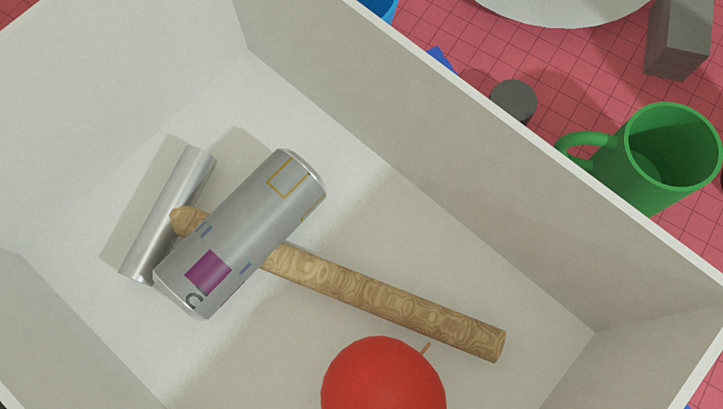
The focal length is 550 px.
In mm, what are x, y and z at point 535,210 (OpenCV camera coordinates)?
(105, 4, 334)

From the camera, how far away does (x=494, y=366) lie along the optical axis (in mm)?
407

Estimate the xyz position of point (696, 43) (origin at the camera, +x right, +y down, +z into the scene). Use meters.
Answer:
(0.273, -0.132, 0.450)

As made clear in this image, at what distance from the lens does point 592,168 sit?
1.422ft

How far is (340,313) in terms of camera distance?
41.9 centimetres

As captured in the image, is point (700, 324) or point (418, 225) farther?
point (418, 225)

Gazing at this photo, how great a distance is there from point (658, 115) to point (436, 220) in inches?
7.06

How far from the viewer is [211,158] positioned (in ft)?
1.434

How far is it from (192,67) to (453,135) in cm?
23.1

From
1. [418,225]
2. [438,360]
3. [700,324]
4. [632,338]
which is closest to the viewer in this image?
[700,324]

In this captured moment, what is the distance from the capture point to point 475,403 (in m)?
0.399

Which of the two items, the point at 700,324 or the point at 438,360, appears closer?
the point at 700,324

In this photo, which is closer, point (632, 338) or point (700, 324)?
point (700, 324)

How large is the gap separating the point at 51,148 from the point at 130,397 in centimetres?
17.8

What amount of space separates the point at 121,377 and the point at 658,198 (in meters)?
0.392

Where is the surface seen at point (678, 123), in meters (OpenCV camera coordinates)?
(0.233, -0.059, 0.406)

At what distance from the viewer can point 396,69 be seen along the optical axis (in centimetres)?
32.4

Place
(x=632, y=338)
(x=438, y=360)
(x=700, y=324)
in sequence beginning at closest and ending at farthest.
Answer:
(x=700, y=324)
(x=632, y=338)
(x=438, y=360)

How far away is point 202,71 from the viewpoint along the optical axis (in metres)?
0.459

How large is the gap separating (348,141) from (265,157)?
70mm

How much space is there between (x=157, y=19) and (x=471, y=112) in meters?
0.228

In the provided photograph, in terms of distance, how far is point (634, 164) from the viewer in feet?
1.235

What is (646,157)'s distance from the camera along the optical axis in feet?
1.500
